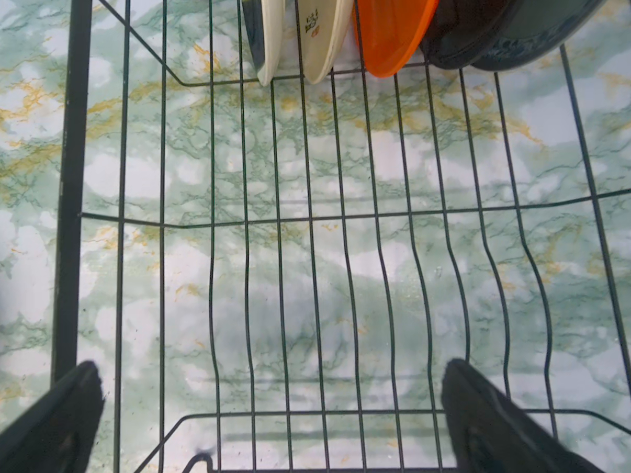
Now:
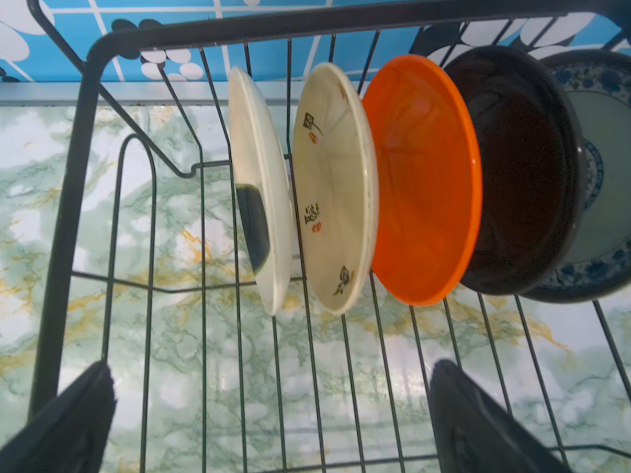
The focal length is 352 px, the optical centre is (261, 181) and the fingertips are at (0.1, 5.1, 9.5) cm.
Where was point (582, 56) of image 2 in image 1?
out of view
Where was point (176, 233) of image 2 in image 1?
[188, 47]
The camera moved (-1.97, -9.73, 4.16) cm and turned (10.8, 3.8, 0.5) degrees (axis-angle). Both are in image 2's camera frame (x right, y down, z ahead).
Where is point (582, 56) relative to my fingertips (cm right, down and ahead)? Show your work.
Same point in image 1: out of view, so can't triangulate
Depth by eye ≈ 21.3 cm
Right of the camera ≈ 19.4 cm
Down from the camera ≈ -7.1 cm
From the fingertips = (right, down, depth) − fingertips = (19.4, -7.1, 21.3) − (0.1, 5.1, 9.5) = (19.3, -12.2, 11.8) cm
Between the fingers? no
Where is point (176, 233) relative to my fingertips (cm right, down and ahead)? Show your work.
Same point in image 1: (188, 47)
Lens distortion: small, but non-square pixels can throw off triangulation
Depth by eye ≈ 31.0 cm
Right of the camera ≈ -7.5 cm
Down from the camera ≈ 4.3 cm
From the fingertips = (right, down, depth) − fingertips = (-7.5, 4.3, 31.0) − (0.1, 5.1, 9.5) = (-7.6, -0.8, 21.5) cm
Between the fingers? no
